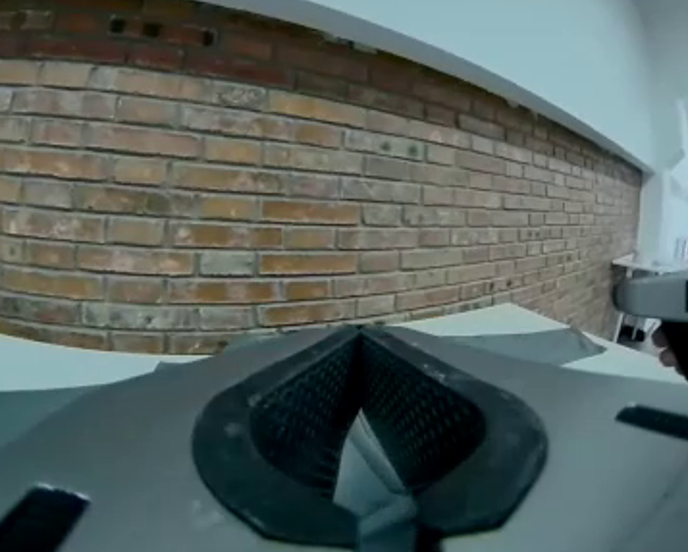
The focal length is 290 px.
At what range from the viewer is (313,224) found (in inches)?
25.38

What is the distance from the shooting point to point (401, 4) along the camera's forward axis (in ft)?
1.418

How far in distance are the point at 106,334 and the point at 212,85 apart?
1.841 ft

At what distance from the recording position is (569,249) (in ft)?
3.907

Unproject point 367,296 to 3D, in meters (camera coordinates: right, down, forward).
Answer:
(0.058, 0.053, 0.757)

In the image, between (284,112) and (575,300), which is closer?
(284,112)

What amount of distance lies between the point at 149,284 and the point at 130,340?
0.134m

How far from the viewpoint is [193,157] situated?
19.85 inches

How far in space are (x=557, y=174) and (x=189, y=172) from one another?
135.3 cm

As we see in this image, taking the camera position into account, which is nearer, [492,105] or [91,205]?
[91,205]

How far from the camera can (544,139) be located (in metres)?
0.934

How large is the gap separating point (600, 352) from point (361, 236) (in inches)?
24.58

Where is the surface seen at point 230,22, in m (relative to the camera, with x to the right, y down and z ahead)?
(-0.252, -0.511, 0.432)

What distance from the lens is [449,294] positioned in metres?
0.883

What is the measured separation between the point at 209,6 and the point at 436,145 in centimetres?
66.9

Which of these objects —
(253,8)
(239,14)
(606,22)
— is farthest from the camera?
(606,22)

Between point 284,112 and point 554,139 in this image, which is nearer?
point 284,112

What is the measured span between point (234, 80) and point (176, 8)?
0.682 ft

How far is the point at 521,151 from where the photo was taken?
0.882m

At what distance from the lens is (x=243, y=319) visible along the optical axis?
644 millimetres

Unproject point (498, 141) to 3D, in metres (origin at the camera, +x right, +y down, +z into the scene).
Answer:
(0.522, -0.422, 0.822)

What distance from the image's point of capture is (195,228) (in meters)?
0.548

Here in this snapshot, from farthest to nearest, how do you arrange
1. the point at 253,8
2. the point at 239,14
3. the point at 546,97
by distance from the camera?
1. the point at 546,97
2. the point at 239,14
3. the point at 253,8
